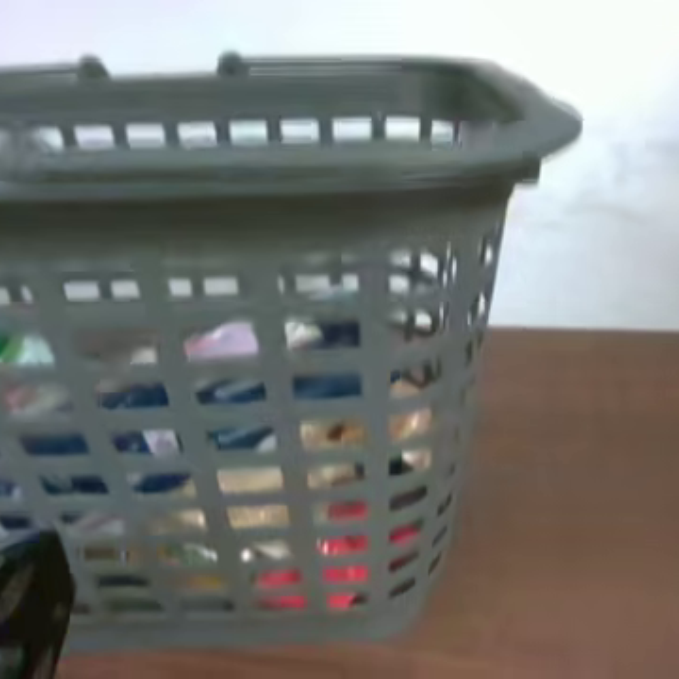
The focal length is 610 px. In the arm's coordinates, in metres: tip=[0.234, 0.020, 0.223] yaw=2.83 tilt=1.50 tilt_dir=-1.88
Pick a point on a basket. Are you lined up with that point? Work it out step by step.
Basket: pixel (148, 272)
Where the gripper would land if lowered straight down: below the image
Error right in the image ≈ -0.078 m
Error up in the image ≈ 0.107 m
Image right, in the arm's axes = (cos(yaw), sin(yaw)) = (cos(2.83), sin(2.83)) = (-0.952, 0.307)
Image up, in the arm's axes = (-sin(yaw), cos(yaw)) = (-0.307, -0.952)
Move = error right × image right + error up × image up = -0.078 × (-0.952, 0.307) + 0.107 × (-0.307, -0.952) = (0.041, -0.126) m
Goal = tip + move = (0.234, 0.020) + (0.041, -0.126) = (0.275, -0.106) m
Length of the move = √(0.041² + (-0.126)²) = 0.133 m
Lined up (within 0.02 m)? 0.133 ≥ 0.02, so no
